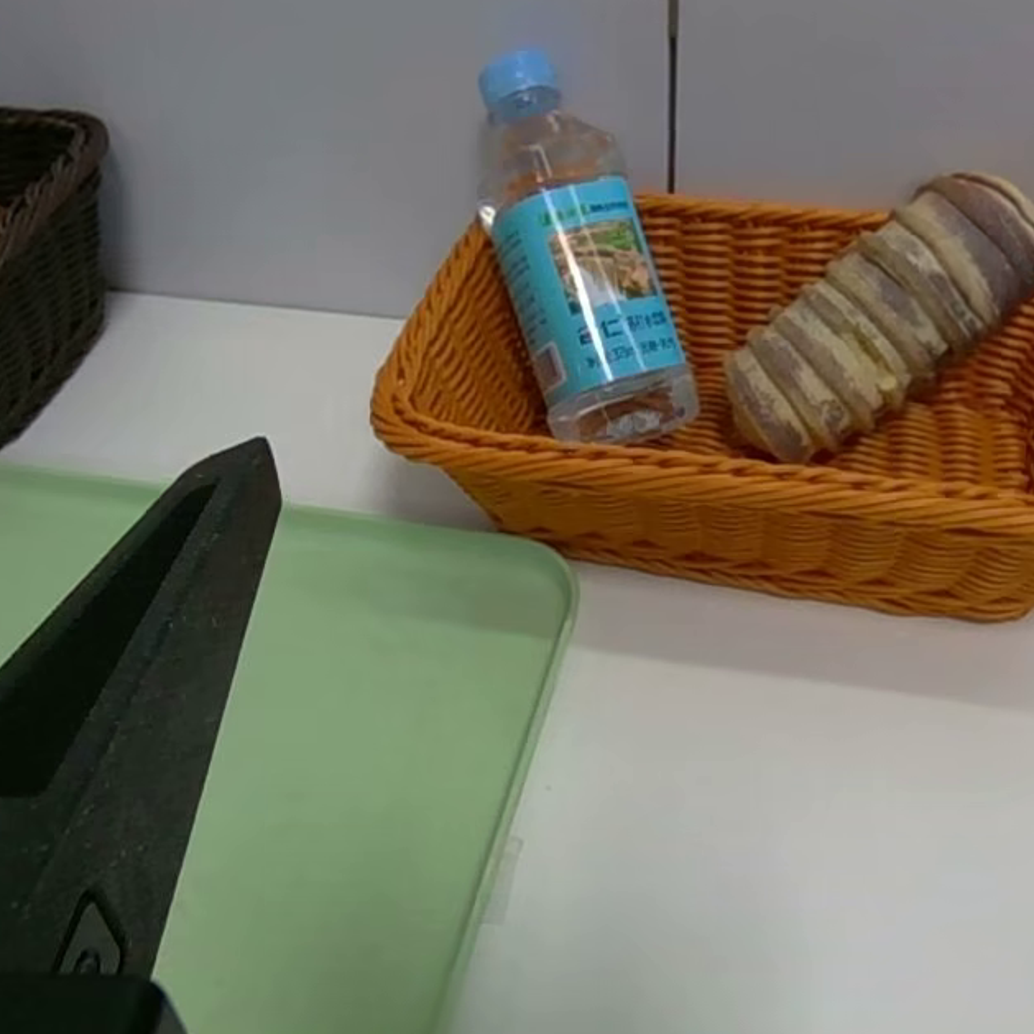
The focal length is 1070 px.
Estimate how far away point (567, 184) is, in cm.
43.6
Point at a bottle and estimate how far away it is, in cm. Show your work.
Pixel: (554, 193)
Edge pixels: (503, 271), (640, 227)
Apparent size = √((640 - 503)² + (271 - 227)²) = 144 px
True size ≈ 6.0 cm
Depth = focal length · true size / apparent size = 1070 · 6.0 / 144 = 44.6 cm
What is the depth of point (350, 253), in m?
0.572
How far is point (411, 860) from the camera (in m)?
0.353
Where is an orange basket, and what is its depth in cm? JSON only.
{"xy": [934, 521], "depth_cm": 34.7}
